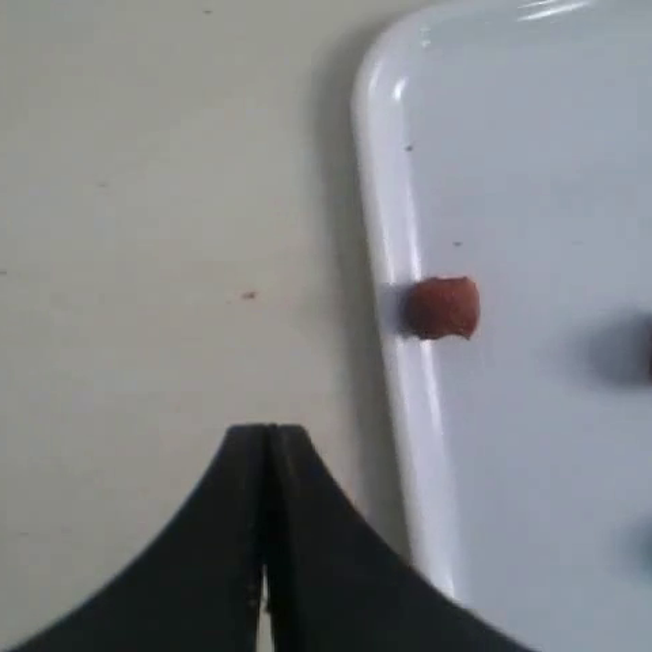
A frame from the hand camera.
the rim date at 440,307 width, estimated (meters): 0.029
